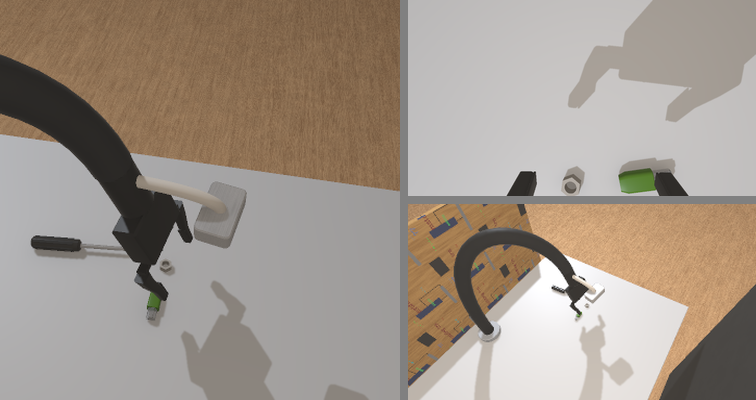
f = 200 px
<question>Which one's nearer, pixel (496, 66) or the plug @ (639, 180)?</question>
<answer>the plug @ (639, 180)</answer>
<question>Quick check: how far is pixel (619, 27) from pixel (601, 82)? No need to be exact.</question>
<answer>about 2in</answer>
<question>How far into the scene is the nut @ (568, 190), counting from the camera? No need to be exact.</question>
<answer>about 7in</answer>
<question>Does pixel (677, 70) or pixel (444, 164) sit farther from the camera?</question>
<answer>pixel (444, 164)</answer>
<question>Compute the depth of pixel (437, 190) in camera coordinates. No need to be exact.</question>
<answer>about 8in</answer>
